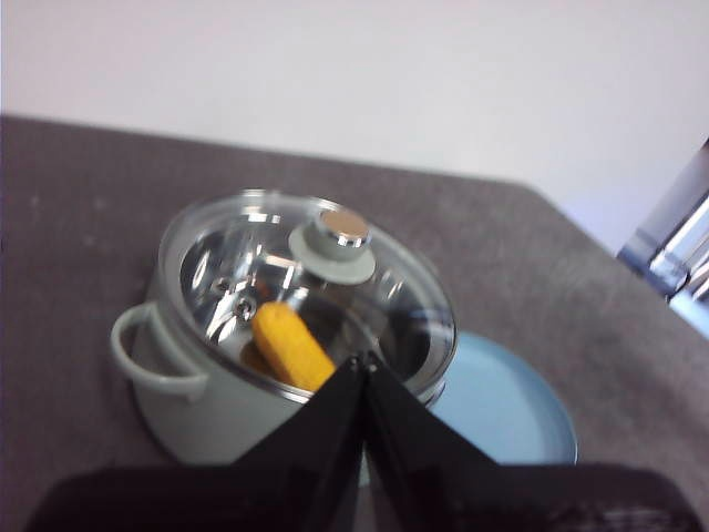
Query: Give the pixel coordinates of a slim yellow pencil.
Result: not in the image
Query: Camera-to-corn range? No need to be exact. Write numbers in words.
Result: forty centimetres
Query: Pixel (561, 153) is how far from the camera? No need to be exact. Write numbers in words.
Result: one hundred twenty-one centimetres
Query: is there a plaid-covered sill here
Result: no
